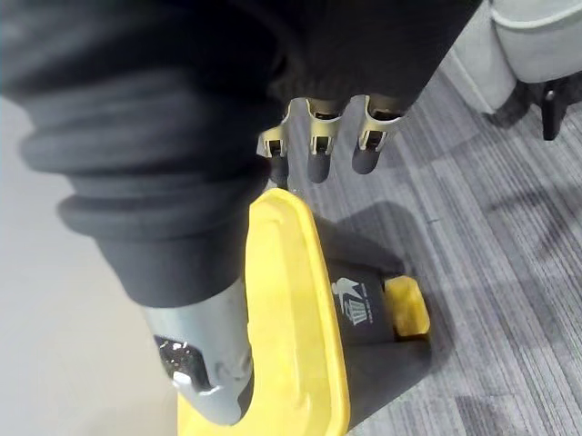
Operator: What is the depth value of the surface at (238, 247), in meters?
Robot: about 0.061 m
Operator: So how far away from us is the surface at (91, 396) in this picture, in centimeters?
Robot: about 39.7 cm
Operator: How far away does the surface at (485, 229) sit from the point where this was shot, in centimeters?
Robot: about 55.7 cm
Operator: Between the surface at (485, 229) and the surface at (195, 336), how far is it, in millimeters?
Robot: about 653 mm
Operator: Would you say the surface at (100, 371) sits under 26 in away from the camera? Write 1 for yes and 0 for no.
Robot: 1
